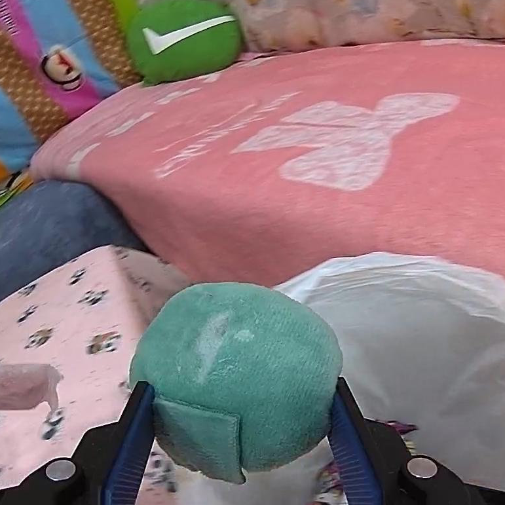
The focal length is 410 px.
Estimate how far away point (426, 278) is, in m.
0.267
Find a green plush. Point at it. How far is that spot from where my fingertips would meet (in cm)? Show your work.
Where the fingertips would meet: at (244, 403), depth ~ 12.9 cm
Green plush: at (240, 363), depth ~ 10.8 cm
Ahead = object depth - fingertip depth = 10.8 - 12.9 = -2.1 cm
Right of the fingertips ~ -0.1 cm
Down from the fingertips ~ -1.7 cm
Straight-line distance = sqrt(ahead**2 + right**2 + down**2) = sqrt((-2.1)**2 + (-0.1)**2 + (-1.7)**2) = 2.7 cm
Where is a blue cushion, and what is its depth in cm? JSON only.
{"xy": [54, 221], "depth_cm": 75.2}
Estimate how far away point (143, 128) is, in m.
0.765
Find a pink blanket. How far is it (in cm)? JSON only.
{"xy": [378, 147], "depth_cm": 39.0}
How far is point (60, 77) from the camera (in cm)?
96.1
